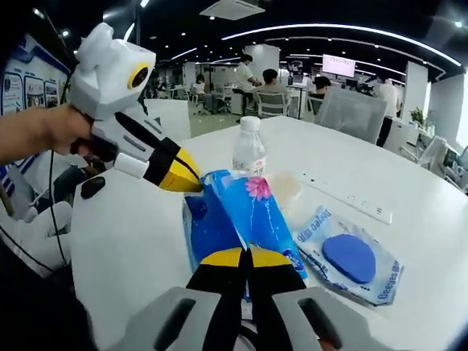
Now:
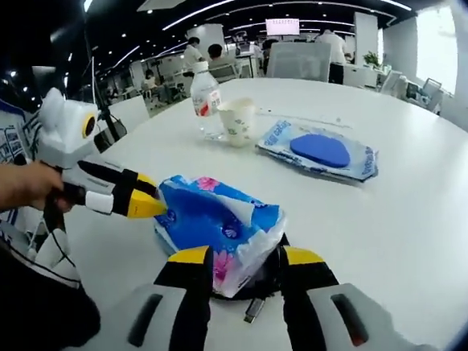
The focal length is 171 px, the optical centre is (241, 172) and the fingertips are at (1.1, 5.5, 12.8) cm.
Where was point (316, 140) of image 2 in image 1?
[350, 244]
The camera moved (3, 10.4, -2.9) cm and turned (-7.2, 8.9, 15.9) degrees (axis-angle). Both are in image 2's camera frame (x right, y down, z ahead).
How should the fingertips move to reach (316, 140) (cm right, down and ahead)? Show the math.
Same point in image 1: (350, 244)
Lens distortion: too large to triangulate
Estimated depth ≈ 29.8 cm
Right of the camera ≈ 14.1 cm
Down from the camera ≈ -6.0 cm
From the fingertips = (right, down, depth) - fingertips = (14.1, -6.0, 29.8) - (1.1, 5.5, 12.8) = (13.0, -11.5, 17.0) cm
If I closed now, would that point be between the fingertips? no
